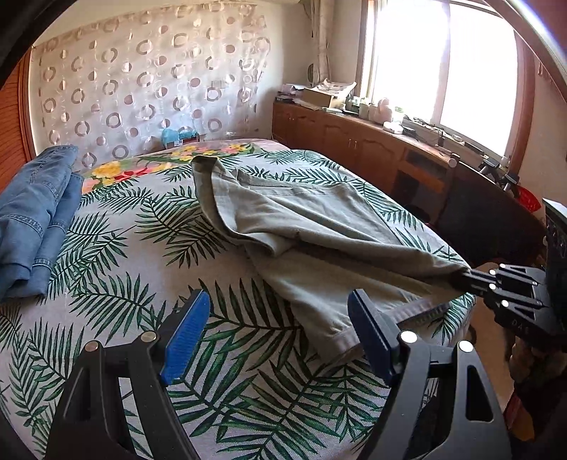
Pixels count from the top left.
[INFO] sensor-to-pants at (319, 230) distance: 231 millimetres
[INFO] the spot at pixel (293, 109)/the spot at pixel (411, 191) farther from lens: The spot at pixel (293, 109)
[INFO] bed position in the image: (124, 230)
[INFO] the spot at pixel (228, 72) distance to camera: 1614 millimetres
